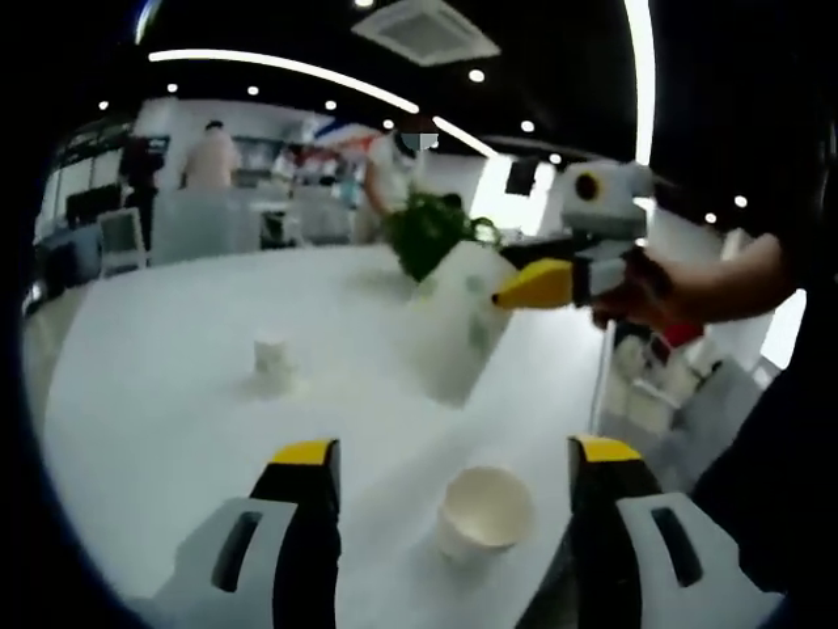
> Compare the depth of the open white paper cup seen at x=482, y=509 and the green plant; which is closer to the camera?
That's the open white paper cup.
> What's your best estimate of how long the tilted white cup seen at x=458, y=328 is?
It's about 8.3 centimetres long.
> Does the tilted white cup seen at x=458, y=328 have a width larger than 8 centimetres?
no
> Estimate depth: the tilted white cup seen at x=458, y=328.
That's 14.6 centimetres.
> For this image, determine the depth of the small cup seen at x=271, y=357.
The depth is 30.5 centimetres.
